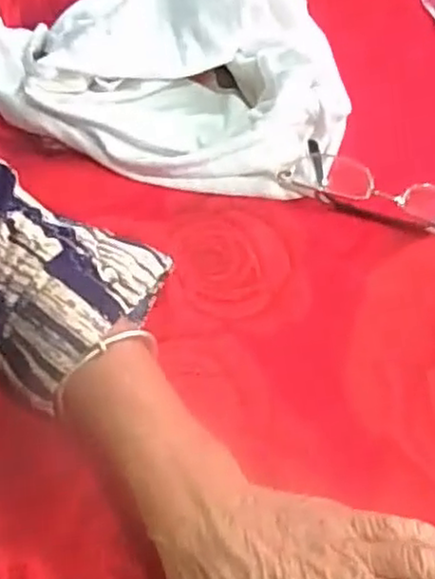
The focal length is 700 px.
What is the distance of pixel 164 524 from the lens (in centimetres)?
30.2

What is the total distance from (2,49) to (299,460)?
0.323 m

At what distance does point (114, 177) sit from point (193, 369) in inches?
5.35

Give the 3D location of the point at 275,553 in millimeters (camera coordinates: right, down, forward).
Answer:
(25, 114, 302)

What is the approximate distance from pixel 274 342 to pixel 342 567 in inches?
5.09

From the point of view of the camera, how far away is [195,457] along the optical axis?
0.316 meters

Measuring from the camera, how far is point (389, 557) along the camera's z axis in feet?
1.034

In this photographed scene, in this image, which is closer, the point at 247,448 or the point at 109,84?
the point at 247,448

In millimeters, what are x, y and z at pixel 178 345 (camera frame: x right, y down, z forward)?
(-21, 31, 389)

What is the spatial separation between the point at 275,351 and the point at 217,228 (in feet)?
0.285

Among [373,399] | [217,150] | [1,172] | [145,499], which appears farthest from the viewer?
[217,150]

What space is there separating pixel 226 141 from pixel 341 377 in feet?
0.506

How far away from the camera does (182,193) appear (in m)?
0.438

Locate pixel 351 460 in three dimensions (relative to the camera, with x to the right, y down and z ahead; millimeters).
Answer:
(71, 91, 367)

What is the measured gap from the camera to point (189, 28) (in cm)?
44.6

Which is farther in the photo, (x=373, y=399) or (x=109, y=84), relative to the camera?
(x=109, y=84)

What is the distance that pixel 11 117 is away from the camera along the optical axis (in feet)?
1.432

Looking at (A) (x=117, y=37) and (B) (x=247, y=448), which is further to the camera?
(A) (x=117, y=37)

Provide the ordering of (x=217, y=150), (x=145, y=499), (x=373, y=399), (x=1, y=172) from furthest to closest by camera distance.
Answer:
(x=217, y=150) > (x=373, y=399) > (x=1, y=172) > (x=145, y=499)

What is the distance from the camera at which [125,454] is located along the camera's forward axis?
0.312 metres

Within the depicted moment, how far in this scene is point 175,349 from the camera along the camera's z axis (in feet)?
1.272

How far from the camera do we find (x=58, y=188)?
17.47 inches
